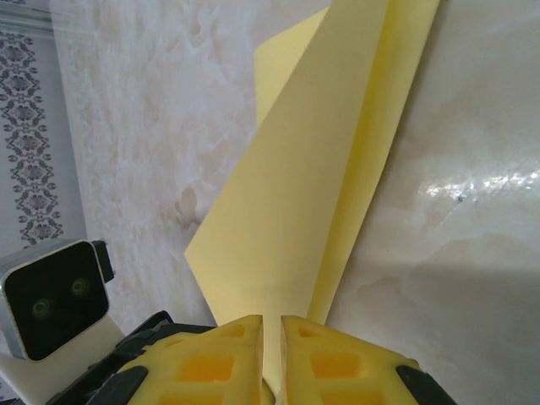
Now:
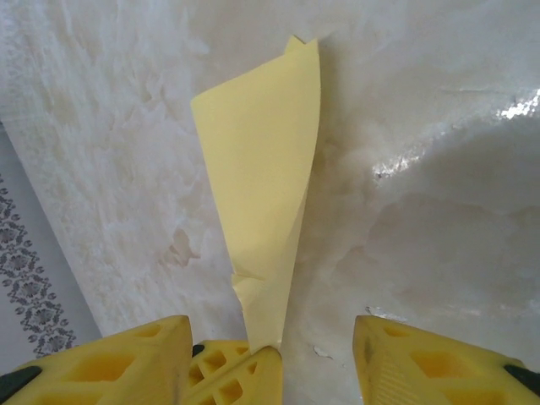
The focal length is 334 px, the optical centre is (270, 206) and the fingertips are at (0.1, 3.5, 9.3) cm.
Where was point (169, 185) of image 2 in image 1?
[192, 136]
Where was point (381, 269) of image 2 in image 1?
[416, 316]
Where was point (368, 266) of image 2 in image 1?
[399, 307]
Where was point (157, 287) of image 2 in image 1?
[152, 241]
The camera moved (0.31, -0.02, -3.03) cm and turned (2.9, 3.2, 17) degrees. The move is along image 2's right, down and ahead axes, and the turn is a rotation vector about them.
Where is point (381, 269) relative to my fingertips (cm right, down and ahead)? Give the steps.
Same point in image 1: (416, 316)
Lens distortion: small
With the camera's turn undone = (416, 316) rotated by (-2.9, -3.2, -17) degrees = (424, 287)
Shift in x = 424 - 381 = 43 px
Pixels from centre = 424 - 270 = 154 px
Depth = (focal length * move right - pixels from centre * move ahead) / shift = (334 * 0.31 - 154 * (-3.03)) / 43 = (103.54 - (-466.62)) / 43 = 570.16 / 43 = 13.3 cm
Right of the camera = (x - centre x) * depth / focal length = (381 - 270) * 13.3 / 334 = 4.4 cm
Down from the camera = (y - centre y) * depth / focal length = (269 - 206) * 13.3 / 334 = 2.5 cm
From the fingertips = (right, down, depth) - fingertips = (4.4, 2.5, 13.3) - (0.1, 3.5, 9.3) = (4.3, -1.0, 4.0) cm
Between the fingers? no
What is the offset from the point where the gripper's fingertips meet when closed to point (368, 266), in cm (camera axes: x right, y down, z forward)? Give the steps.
Same point in image 1: (399, 307)
Lens distortion: small
With the camera's turn undone = (399, 307) rotated by (-2.9, -3.2, -17) degrees = (406, 284)
Shift in x = 406 - 368 = 38 px
Pixels from centre = 406 - 270 = 136 px
Depth = (focal length * move right - pixels from centre * move ahead) / shift = (334 * 0.31 - 136 * (-3.03)) / 38 = (103.54 - (-412.08)) / 38 = 515.62 / 38 = 13.6 cm
Right of the camera = (x - centre x) * depth / focal length = (368 - 270) * 13.6 / 334 = 4.0 cm
Down from the camera = (y - centre y) * depth / focal length = (266 - 206) * 13.6 / 334 = 2.4 cm
From the fingertips = (right, down, depth) - fingertips = (4.0, 2.4, 13.6) - (0.1, 3.5, 9.3) = (3.9, -1.1, 4.3) cm
Between the fingers? no
